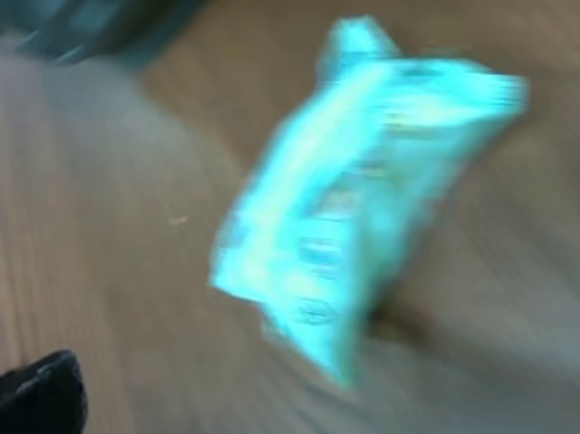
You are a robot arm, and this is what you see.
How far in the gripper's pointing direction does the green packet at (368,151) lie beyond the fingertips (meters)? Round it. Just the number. 0.08
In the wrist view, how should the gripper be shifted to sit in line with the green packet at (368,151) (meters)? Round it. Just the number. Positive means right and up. [0.01, 0.01]
